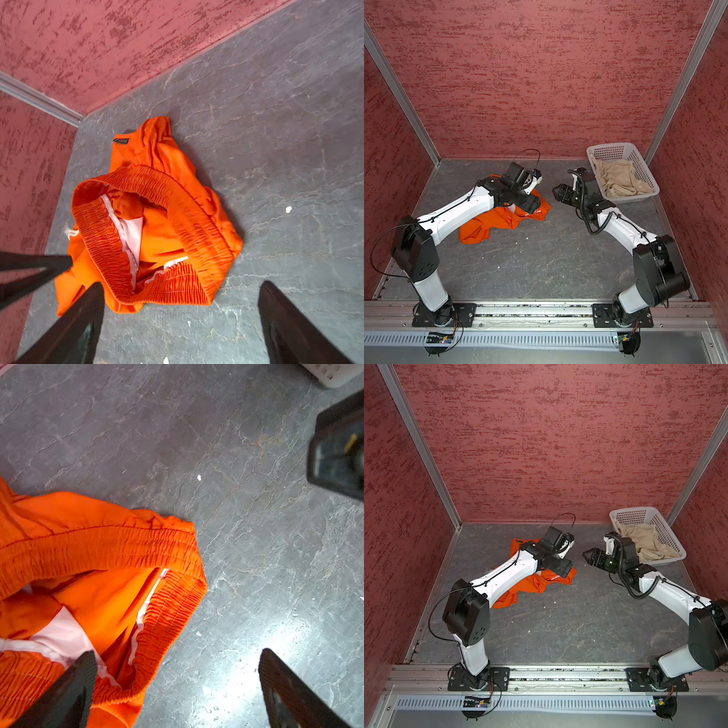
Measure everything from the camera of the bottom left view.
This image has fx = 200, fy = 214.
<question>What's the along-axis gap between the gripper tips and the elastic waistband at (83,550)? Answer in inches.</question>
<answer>5.8 in</answer>
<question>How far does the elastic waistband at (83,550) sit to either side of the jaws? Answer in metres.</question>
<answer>left by 0.105 m</answer>
